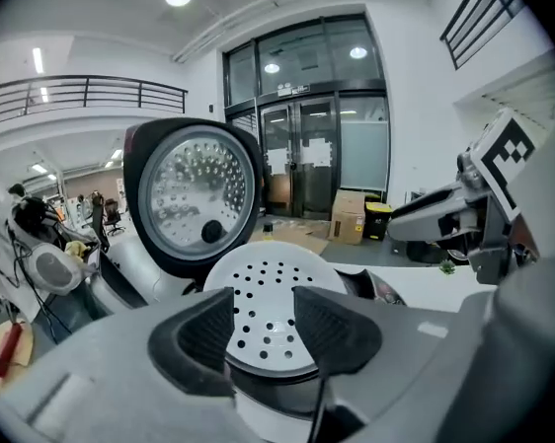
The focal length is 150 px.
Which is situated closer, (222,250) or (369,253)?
(222,250)

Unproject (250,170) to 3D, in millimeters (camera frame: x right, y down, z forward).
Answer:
(-56, -109, 299)

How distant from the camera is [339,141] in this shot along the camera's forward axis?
97.32 inches

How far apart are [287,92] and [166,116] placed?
2.843 metres

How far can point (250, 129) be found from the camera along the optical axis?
10.202 feet

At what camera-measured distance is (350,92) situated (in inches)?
80.19

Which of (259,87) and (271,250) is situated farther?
(259,87)

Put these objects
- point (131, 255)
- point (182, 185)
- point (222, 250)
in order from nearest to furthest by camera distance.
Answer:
point (182, 185) → point (222, 250) → point (131, 255)

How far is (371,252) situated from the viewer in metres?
1.957

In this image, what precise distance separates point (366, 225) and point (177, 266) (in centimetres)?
263.5

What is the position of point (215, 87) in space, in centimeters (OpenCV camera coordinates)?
(-139.8, -322.5, 258.6)

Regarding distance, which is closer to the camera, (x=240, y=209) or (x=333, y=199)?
(x=240, y=209)

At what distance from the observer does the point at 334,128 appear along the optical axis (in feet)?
7.947

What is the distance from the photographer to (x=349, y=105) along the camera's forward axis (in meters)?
2.174

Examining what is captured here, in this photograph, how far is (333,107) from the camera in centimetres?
226.6

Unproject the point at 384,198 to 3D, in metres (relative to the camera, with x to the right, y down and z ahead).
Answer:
(2.017, -0.407, 2.491)

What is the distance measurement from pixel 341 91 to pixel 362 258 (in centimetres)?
283.2

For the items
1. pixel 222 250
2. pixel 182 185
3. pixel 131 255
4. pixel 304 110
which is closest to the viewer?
pixel 182 185

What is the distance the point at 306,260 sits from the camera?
0.302 m

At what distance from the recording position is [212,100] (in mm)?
2751

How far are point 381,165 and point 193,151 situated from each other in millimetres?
3107

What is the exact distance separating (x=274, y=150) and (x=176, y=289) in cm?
304.4

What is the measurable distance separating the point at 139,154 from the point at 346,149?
3075 mm
